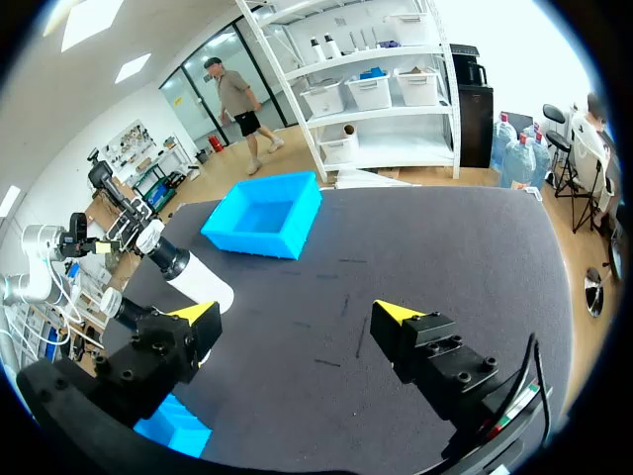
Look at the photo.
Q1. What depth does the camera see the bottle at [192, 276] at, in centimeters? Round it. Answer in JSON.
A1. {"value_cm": 28}

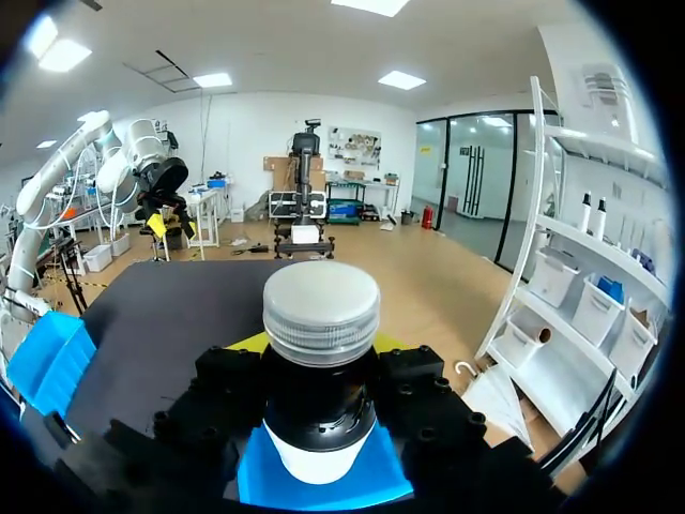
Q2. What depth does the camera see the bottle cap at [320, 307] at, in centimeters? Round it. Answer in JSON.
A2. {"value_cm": 7}

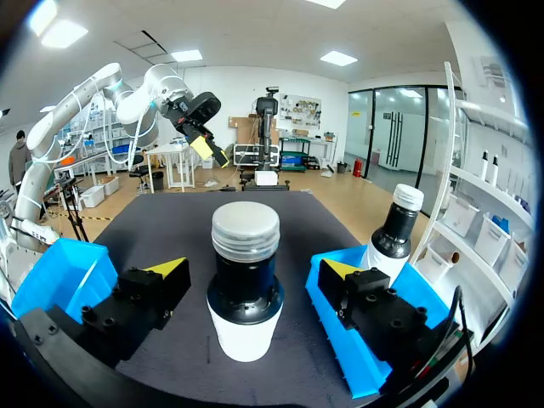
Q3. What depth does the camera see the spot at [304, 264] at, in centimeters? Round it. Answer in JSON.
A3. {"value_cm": 33}

